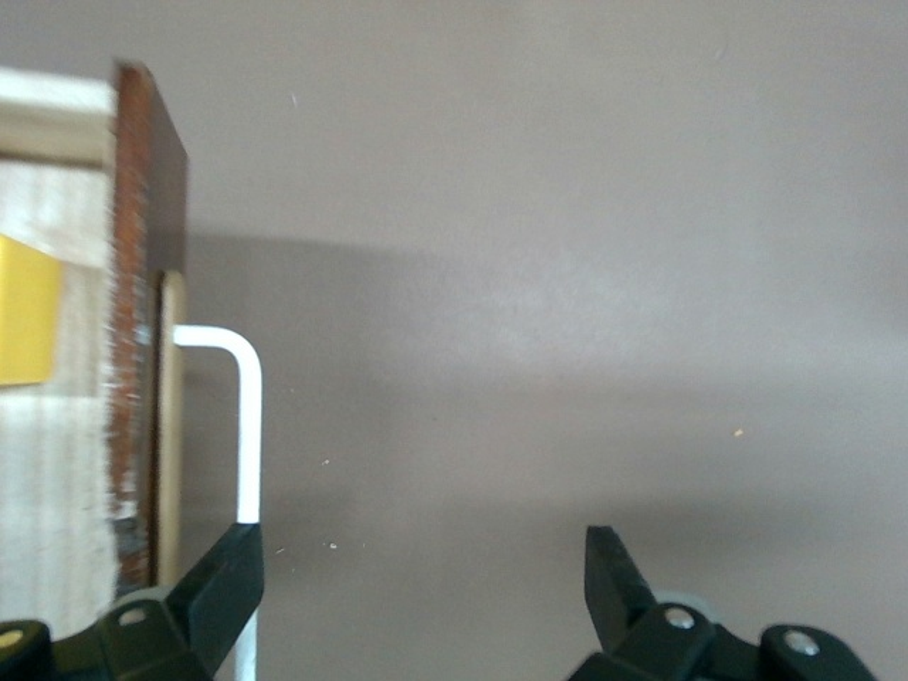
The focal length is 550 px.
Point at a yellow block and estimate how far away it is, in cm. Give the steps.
Position in the image: (30, 273)
Edge pixels: (31, 248), (31, 382)
Apparent size = 382 − 248 = 134 px
Real size ≈ 5.0 cm
Distance from the camera = focal length × real size / apparent size = 550 × 5.0 / 134 = 20.5 cm
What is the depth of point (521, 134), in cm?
39.7
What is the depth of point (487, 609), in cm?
38.0
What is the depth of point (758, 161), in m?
0.444
